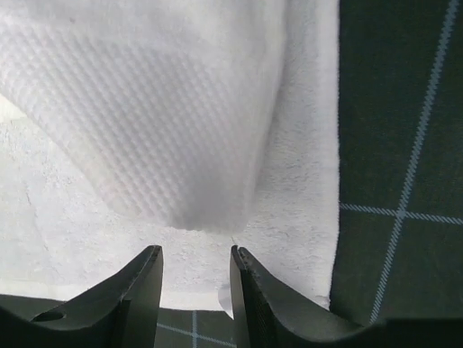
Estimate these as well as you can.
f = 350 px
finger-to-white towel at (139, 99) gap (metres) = 0.070
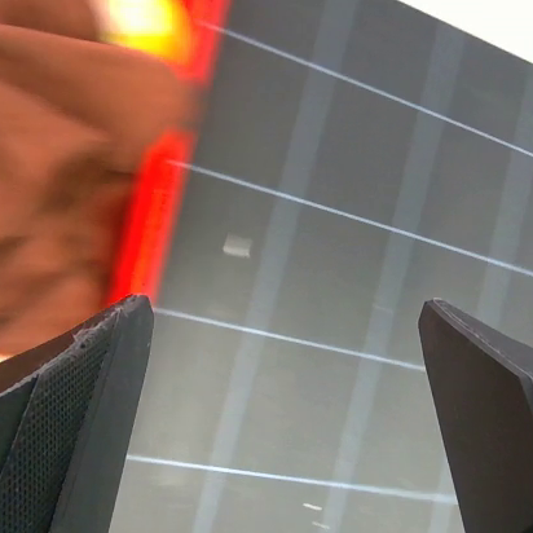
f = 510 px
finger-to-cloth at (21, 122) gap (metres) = 0.224
